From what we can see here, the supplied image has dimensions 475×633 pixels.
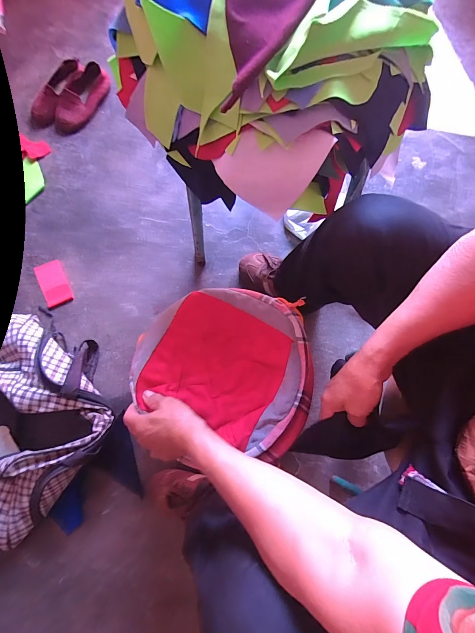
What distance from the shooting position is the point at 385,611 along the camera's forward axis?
0.633 ft

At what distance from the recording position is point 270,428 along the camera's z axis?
440 millimetres

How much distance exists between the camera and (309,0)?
30.1 centimetres

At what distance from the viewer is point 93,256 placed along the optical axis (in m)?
0.81

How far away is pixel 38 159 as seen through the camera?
87.8 centimetres

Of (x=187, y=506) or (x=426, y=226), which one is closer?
(x=426, y=226)

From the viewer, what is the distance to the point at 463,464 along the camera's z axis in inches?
11.75

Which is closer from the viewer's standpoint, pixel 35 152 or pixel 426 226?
pixel 426 226

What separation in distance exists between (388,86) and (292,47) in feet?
0.46

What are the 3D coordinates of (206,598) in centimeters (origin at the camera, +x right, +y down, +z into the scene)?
(-2.9, 26.2, 28.1)

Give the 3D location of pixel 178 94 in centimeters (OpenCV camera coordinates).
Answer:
(-7.4, -27.7, 37.7)

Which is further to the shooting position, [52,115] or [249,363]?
[52,115]

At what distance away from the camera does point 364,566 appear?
22.4cm

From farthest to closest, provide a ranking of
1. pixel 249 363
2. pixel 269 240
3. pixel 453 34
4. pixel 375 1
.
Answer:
pixel 453 34 > pixel 269 240 > pixel 249 363 > pixel 375 1

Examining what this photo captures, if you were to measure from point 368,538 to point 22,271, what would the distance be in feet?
3.00

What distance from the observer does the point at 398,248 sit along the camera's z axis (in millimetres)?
355

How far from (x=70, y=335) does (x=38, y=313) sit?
101 millimetres

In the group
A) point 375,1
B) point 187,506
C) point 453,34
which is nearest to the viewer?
point 375,1

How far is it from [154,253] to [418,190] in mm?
765

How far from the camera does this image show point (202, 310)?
47.7 centimetres

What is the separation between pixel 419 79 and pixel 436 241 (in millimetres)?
220

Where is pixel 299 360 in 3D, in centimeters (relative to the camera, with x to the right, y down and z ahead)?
(9.3, 6.6, 45.6)

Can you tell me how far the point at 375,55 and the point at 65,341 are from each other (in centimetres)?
78.7
